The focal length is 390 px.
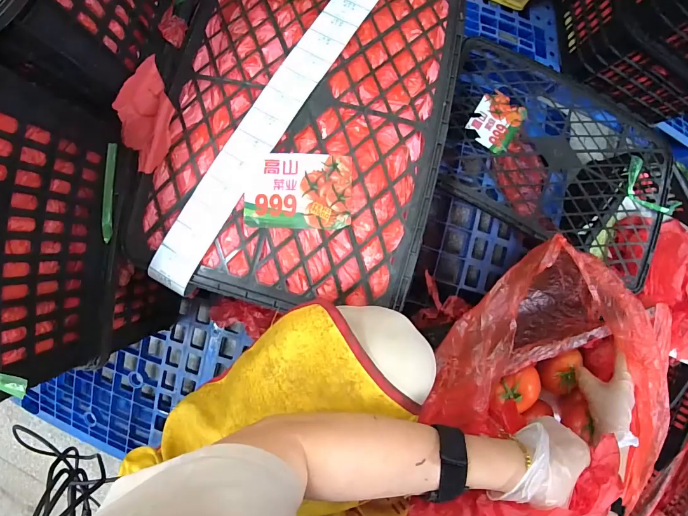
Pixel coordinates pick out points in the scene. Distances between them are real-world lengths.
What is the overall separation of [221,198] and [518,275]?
0.361m

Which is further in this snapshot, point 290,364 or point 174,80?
point 174,80

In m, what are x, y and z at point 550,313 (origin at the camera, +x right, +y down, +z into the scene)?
(0.305, 0.073, 0.510)

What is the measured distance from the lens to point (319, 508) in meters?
0.364

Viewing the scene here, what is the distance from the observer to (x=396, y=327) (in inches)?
12.95

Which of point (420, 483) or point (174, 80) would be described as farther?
point (174, 80)

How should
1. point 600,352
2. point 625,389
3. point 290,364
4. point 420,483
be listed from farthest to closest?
point 600,352 > point 625,389 > point 290,364 > point 420,483

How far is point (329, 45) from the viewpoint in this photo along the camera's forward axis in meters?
0.430

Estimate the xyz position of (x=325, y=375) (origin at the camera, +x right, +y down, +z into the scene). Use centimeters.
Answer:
(-1.4, 9.4, 30.4)

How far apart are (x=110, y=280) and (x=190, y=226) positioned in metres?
0.127

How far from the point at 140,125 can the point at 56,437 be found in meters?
0.985

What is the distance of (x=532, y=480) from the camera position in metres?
0.244

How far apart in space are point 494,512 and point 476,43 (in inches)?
30.71

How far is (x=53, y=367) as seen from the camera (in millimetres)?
336

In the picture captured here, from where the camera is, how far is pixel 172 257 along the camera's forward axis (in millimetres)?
414

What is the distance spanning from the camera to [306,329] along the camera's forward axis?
32.5 cm

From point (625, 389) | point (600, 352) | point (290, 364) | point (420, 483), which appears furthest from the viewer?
point (600, 352)

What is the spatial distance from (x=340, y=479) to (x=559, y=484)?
7.51 inches

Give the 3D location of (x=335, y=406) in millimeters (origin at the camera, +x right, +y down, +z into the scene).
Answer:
(-5, 118, 297)

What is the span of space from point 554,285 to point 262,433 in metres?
0.448

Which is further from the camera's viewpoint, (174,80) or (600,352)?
(600,352)

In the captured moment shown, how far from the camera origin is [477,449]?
0.259 meters

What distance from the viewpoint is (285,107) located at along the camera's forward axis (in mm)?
429
